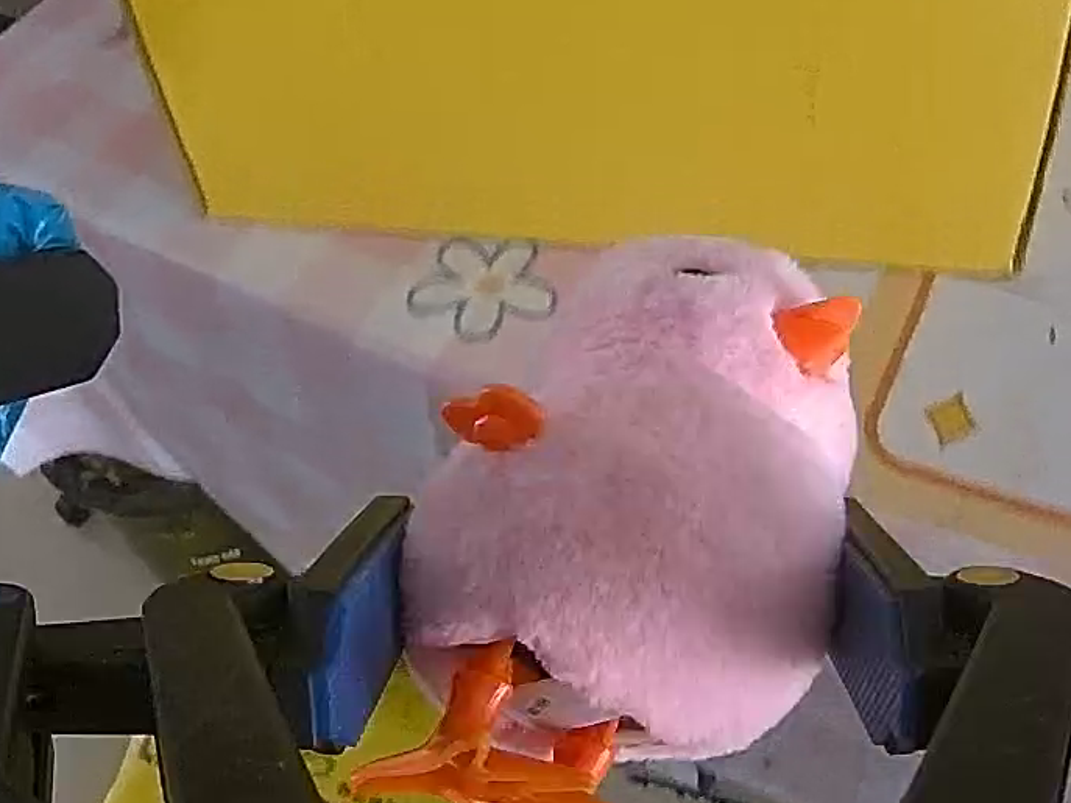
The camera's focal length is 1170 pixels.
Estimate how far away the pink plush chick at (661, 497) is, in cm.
12.7
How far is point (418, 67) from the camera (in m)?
0.294
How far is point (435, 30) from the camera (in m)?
0.284
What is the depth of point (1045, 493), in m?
0.264
